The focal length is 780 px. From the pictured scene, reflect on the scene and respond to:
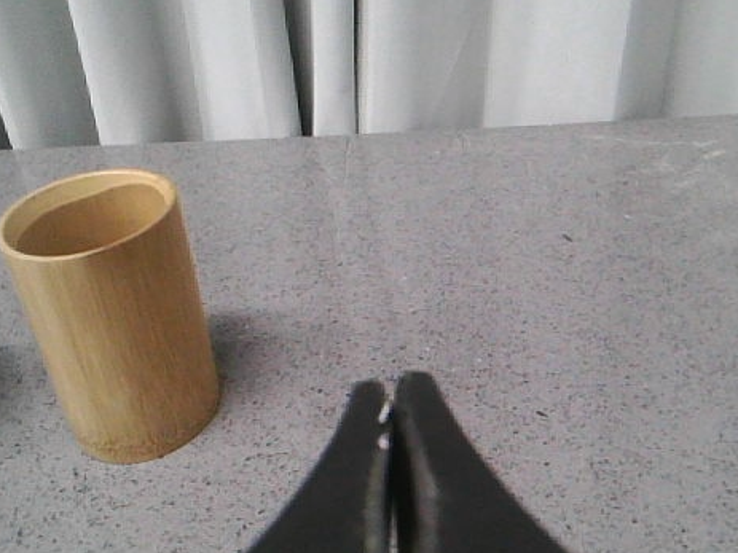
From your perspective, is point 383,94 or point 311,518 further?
point 383,94

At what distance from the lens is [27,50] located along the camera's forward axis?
703 mm

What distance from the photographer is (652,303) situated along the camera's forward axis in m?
0.49

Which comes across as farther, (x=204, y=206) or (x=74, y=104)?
(x=74, y=104)

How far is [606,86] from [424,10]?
177mm

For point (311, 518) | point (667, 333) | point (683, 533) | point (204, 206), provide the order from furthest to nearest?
point (204, 206) → point (667, 333) → point (683, 533) → point (311, 518)

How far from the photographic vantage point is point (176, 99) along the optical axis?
2.439 ft

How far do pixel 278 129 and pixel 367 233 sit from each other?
0.638ft

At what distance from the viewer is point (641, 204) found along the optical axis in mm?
584

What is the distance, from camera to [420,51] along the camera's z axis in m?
0.68

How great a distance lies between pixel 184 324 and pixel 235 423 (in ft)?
0.24

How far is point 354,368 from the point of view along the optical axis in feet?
1.51

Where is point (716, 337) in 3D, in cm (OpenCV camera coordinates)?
(20.3, 3.5, 46.0)

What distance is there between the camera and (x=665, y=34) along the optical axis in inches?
27.18

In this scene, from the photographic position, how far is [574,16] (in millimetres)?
664

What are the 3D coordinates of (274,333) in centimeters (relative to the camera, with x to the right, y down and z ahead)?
(-5.8, 3.5, 49.0)

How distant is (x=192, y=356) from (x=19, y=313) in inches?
7.35

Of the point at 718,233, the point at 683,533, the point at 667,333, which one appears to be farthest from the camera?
the point at 718,233

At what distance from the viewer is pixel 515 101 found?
729 millimetres

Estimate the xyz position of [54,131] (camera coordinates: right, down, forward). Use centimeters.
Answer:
(-29.8, -13.8, 75.1)

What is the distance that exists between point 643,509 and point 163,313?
0.787 ft

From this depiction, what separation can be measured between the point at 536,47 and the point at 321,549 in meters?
0.68

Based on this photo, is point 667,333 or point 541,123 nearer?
point 667,333
